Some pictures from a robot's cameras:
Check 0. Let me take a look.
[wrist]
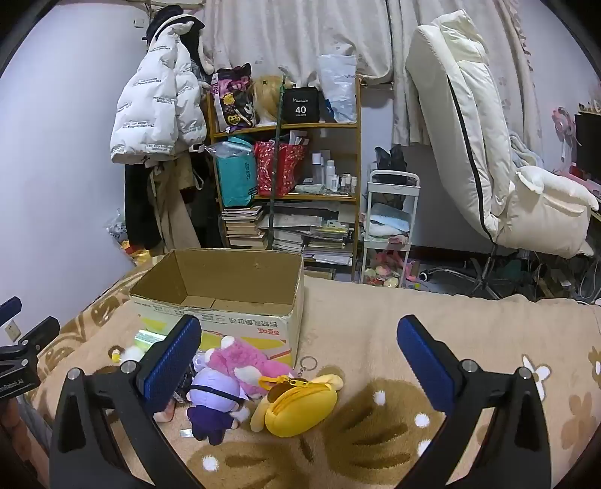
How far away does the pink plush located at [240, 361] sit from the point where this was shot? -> It's roughly 23.1 centimetres from the lens.
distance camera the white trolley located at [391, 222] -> 89.5 centimetres, roughly.
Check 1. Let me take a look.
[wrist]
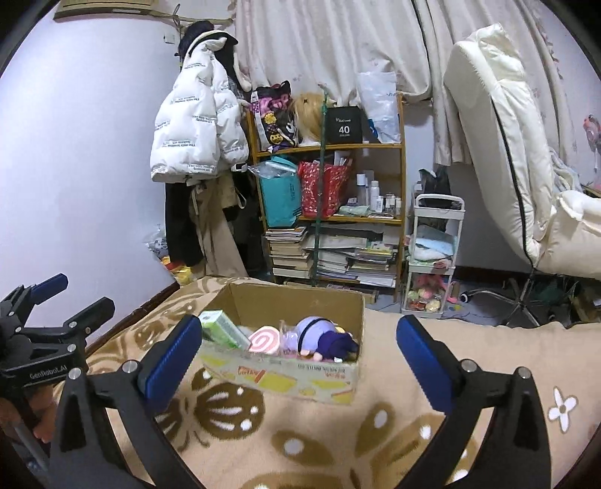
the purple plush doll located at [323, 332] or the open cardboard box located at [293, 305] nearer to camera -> It's the purple plush doll.
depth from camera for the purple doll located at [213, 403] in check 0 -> Roughly 21.5 centimetres.
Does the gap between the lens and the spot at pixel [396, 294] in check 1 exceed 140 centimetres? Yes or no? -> no
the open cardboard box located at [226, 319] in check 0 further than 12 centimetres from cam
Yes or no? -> yes
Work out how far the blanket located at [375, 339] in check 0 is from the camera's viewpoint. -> Its depth is about 33.7 centimetres.
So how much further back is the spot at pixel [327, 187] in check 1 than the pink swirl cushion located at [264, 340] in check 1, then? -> Looks like 63.4 centimetres.
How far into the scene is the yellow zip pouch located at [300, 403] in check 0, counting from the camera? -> Estimated at 20.0 centimetres.
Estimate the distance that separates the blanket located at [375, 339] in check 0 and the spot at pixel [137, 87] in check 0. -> Around 116.2 centimetres.
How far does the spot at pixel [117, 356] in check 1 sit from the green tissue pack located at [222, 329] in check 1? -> I get 35.9 centimetres.
